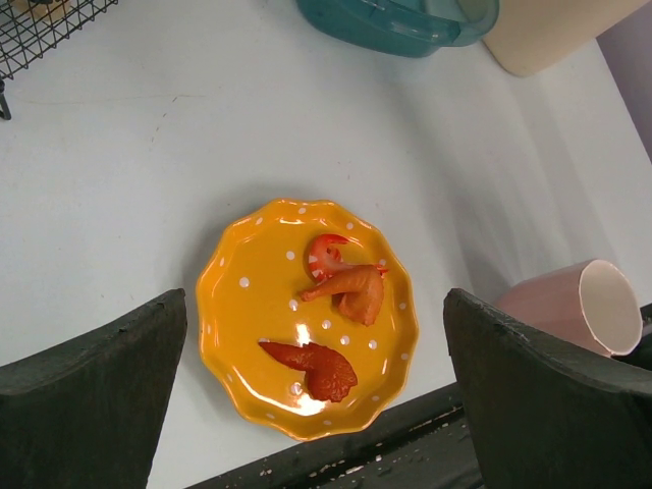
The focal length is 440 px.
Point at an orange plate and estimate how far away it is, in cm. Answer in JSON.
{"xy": [254, 279], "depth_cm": 35.9}
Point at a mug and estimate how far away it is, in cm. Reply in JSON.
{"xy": [575, 303], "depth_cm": 36.9}
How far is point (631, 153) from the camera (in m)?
0.692
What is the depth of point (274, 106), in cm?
42.5
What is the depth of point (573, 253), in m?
0.558
